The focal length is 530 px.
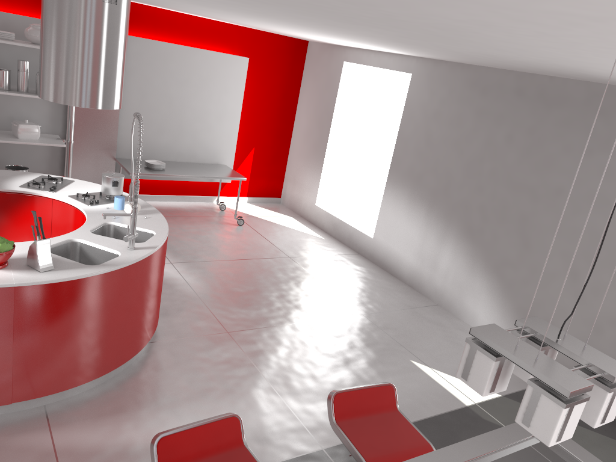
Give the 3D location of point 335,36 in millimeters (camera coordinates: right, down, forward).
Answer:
(283, -2003, 5507)

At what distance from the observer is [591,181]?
458 centimetres

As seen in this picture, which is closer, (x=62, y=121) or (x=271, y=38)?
(x=62, y=121)

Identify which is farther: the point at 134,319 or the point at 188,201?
the point at 188,201

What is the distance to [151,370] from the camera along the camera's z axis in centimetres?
388

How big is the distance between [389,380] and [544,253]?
193cm

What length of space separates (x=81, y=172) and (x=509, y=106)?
507cm

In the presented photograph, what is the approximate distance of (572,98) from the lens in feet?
15.4

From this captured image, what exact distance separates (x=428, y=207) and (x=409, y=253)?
2.05ft

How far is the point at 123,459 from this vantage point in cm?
304

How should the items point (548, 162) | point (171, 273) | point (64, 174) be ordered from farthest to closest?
point (64, 174) → point (171, 273) → point (548, 162)

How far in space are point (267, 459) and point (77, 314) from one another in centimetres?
145

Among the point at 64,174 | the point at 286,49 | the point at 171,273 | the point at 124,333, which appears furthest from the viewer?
the point at 286,49

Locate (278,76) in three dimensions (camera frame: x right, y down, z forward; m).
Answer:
(-0.44, -2.34, 8.09)

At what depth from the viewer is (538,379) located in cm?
131

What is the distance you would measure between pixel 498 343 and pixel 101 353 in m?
2.85

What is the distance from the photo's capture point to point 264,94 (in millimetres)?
8068

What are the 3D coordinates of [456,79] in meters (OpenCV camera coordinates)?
(1.61, -1.65, 5.79)

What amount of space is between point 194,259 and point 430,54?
330 centimetres

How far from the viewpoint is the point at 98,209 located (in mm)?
4316

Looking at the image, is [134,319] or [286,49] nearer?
[134,319]

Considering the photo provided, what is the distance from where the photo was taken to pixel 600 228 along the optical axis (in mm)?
4523

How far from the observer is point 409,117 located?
6.38 m
